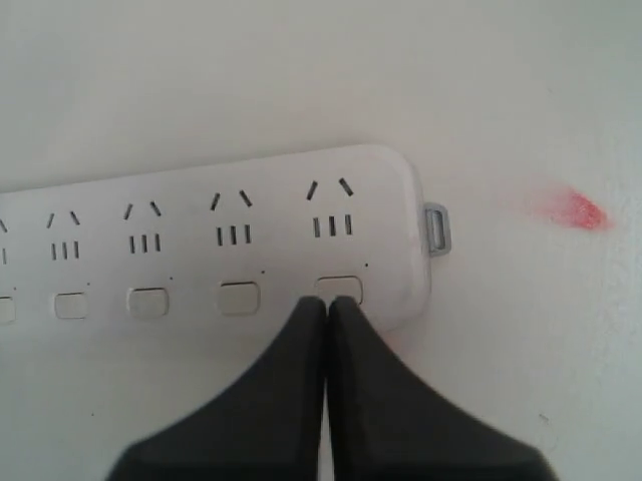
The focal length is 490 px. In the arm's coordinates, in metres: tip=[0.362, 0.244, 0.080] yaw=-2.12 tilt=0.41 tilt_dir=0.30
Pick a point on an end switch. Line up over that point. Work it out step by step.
End switch: at (346, 286)
Spot straight below the gripper: (376, 297)
Error right in the picture ≈ -0.011 m
Error up in the picture ≈ 0.003 m
Picture right, in the arm's axes = (cos(yaw), sin(yaw)) = (cos(-2.12), sin(-2.12)) = (-0.522, -0.853)
Picture up, in the arm's axes = (-sin(yaw), cos(yaw)) = (0.853, -0.522)
Move = error right × picture right + error up × picture up = -0.011 × (-0.522, -0.853) + 0.003 × (0.853, -0.522) = (0.008, 0.008) m
New position = tip + move = (0.362, 0.244) + (0.008, 0.008) = (0.370, 0.252) m
Length of the move = √(0.008² + 0.008²) = 0.011 m
Lined up before moving (within 0.02 m)? 0.011 < 0.02, so yes
